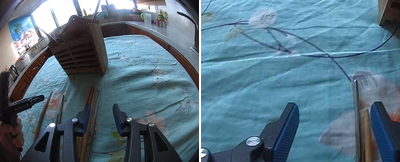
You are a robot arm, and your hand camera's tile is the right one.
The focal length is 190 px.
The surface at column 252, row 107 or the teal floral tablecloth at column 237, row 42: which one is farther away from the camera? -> the teal floral tablecloth at column 237, row 42
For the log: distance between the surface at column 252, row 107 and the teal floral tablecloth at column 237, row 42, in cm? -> about 6.9cm
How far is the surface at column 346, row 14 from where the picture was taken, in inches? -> about 7.4in
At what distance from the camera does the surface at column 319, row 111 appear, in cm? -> about 14.2cm
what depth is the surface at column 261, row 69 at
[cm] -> about 15.9cm
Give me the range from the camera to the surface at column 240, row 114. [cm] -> about 14.2cm
